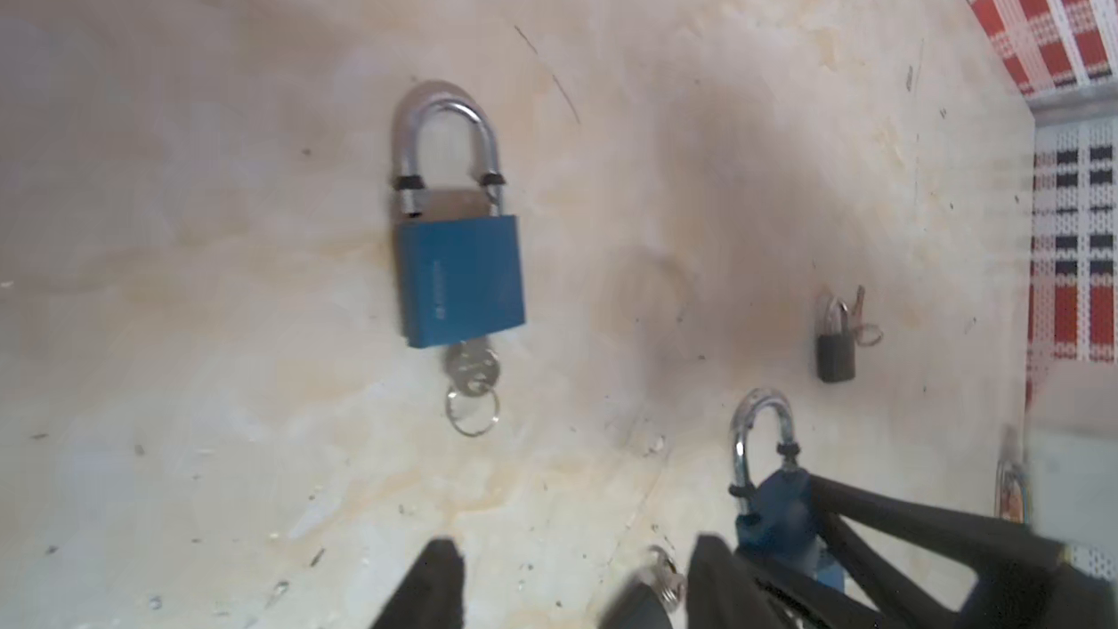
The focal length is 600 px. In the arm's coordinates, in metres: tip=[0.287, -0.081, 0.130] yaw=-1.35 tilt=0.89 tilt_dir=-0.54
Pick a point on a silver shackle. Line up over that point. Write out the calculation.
Silver shackle: at (433, 99)
Going straight down, the gripper lands at: (314, 453)
Gap right in the picture ≈ 0.033 m
Gap up in the picture ≈ 0.111 m
Picture right, in the arm's axes = (cos(yaw), sin(yaw)) = (cos(-1.35), sin(-1.35)) = (0.219, -0.976)
Picture up, in the arm's axes = (-sin(yaw), cos(yaw)) = (0.976, 0.219)
Move = gap right × picture right + gap up × picture up = 0.033 × (0.219, -0.976) + 0.111 × (0.976, 0.219) = (0.116, -0.008) m
Target = tip + move = (0.287, -0.081) + (0.116, -0.008) = (0.403, -0.089) m
Distance to move = √(0.116² + (-0.008)²) = 0.116 m
Lined up to begin with (within 0.02 m)? 0.116 ≥ 0.02, so no
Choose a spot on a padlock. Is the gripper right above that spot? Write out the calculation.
Padlock: at (457, 258)
Going straight down, the gripper lands at: (314, 453)
Gap right in the picture ≈ 0.037 m
Gap up in the picture ≈ 0.057 m
Picture right, in the arm's axes = (cos(yaw), sin(yaw)) = (cos(-1.35), sin(-1.35)) = (0.219, -0.976)
Picture up, in the arm's axes = (-sin(yaw), cos(yaw)) = (0.976, 0.219)
Move = gap right × picture right + gap up × picture up = 0.037 × (0.219, -0.976) + 0.057 × (0.976, 0.219) = (0.064, -0.024) m
Target = tip + move = (0.287, -0.081) + (0.064, -0.024) = (0.351, -0.105) m
Distance to move = √(0.064² + (-0.024)²) = 0.068 m
Lined up (within 0.02 m)? 0.068 ≥ 0.02, so no
